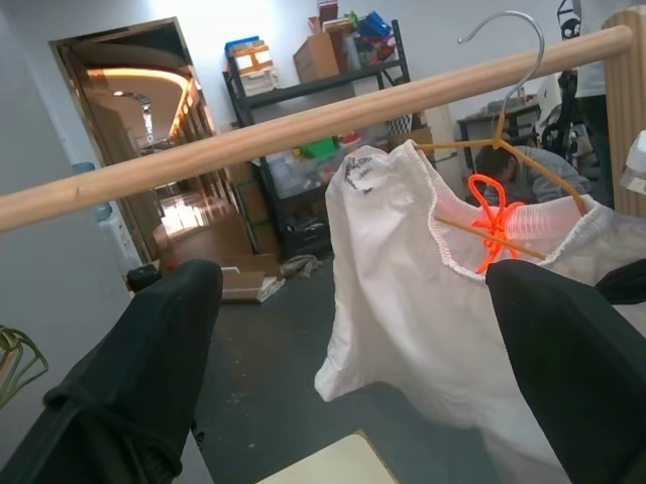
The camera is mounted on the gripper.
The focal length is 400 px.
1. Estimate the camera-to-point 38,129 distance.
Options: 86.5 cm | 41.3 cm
86.5 cm
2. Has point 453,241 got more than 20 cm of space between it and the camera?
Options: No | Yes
Yes
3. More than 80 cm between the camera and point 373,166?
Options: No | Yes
No
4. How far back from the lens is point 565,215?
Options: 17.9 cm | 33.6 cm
33.6 cm
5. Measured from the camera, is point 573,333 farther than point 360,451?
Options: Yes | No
No
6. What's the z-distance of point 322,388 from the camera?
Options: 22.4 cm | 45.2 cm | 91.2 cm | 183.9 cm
45.2 cm
